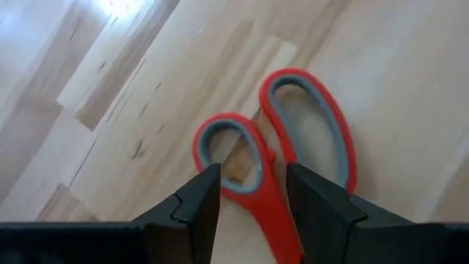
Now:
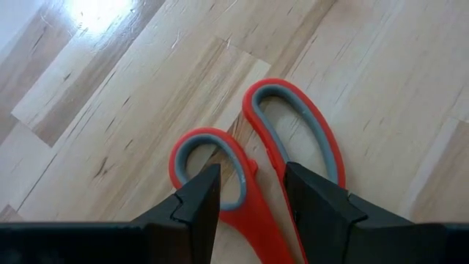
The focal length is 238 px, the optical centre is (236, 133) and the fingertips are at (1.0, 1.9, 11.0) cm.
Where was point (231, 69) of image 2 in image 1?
[257, 52]
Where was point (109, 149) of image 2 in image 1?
[144, 132]
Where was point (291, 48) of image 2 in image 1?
[318, 29]
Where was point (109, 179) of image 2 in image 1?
[145, 160]
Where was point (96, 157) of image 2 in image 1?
[132, 140]
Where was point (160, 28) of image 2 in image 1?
[186, 14]
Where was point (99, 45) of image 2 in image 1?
[128, 34]
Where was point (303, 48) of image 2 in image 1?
[329, 30]
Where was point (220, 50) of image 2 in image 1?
[246, 34]
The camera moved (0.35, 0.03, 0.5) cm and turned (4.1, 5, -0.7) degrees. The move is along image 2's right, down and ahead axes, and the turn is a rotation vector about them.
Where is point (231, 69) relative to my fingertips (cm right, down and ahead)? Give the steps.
In image 1: (257, 52)
Lens distortion: small
Corrected for the turn = (257, 52) rotated by (-4.1, -5, 0.7) degrees = (237, 71)
Disparity in x = 237 - 231 = 6 px, too small to triangulate
Depth by eye ≈ 14.2 cm
Right of the camera = (x - centre x) * depth / focal length = (231 - 236) * 14.2 / 238 = -0.3 cm
Down from the camera = (y - centre y) * depth / focal length = (69 - 133) * 14.2 / 238 = -3.8 cm
From the fingertips = (right, down, depth) - fingertips = (-0.3, -3.8, 14.2) - (1.0, 1.9, 11.0) = (-1.3, -5.7, 3.2) cm
Between the fingers? no
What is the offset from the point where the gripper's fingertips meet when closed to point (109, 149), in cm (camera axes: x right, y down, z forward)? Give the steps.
In image 1: (144, 132)
Lens distortion: small
Corrected for the turn = (144, 132) rotated by (-4.1, -5, 0.7) degrees = (119, 148)
Disparity in x = 119 - 109 = 10 px
Pixels from centre = 119 - 236 = -117 px
Depth = (focal length * move right - pixels from centre * move ahead) / disparity = (238 * 0.35 - (-117) * 0.5) / 10 = (83.3 - (-58.5)) / 10 = 141.8 / 10 = 14.2 cm
Right of the camera = (x - centre x) * depth / focal length = (109 - 236) * 14.2 / 238 = -7.6 cm
Down from the camera = (y - centre y) * depth / focal length = (149 - 133) * 14.2 / 238 = 1.0 cm
From the fingertips = (right, down, depth) - fingertips = (-7.6, 1.0, 14.2) - (1.0, 1.9, 11.0) = (-8.6, -0.9, 3.2) cm
Between the fingers? no
